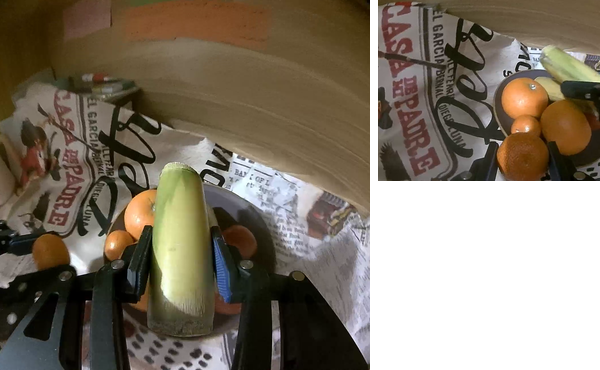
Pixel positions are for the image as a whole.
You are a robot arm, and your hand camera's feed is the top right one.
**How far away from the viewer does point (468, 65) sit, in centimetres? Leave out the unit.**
24.0

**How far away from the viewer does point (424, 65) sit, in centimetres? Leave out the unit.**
18.9

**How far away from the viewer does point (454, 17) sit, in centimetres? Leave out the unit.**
18.3

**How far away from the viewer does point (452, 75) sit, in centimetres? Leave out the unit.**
22.1

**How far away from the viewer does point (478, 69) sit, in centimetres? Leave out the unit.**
25.9

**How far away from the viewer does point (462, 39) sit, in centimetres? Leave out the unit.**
20.4

